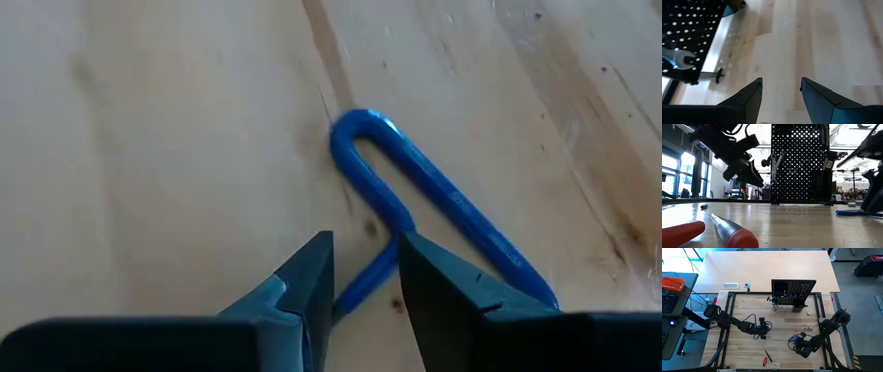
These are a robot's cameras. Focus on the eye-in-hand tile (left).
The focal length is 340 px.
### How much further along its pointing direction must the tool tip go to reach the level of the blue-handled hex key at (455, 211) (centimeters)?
roughly 1.3 centimeters

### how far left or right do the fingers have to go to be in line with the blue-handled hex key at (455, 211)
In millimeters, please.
right 32 millimeters

